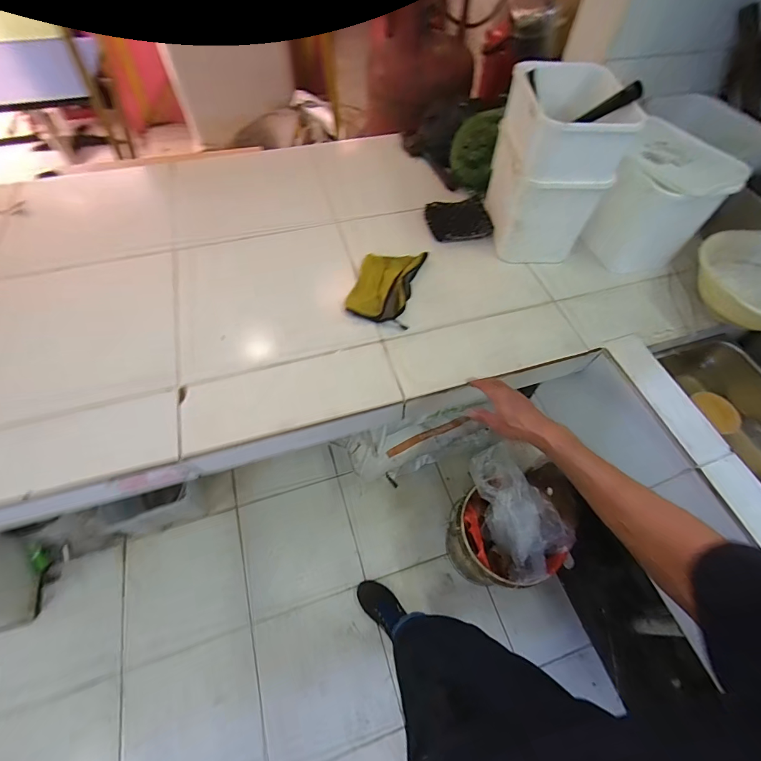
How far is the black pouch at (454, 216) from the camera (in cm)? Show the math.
Opposite edges: (426, 224), (488, 215)
True span: about 16.2 cm
Apparent span = sqrt((488 - 426)^2 + (224 - 215)^2) = 63 px
Focal length: about 380 px
Distance = focal length * true span / apparent span = 380 * 16.2 / 63 = 97.7 cm
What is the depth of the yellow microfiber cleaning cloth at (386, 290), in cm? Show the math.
Opposite edges: (424, 252), (401, 328)
True span: about 18.1 cm
Apparent span = sqrt((424 - 401)^2 + (328 - 252)^2) = 79 px
Distance = focal length * true span / apparent span = 380 * 18.1 / 79 = 87.1 cm
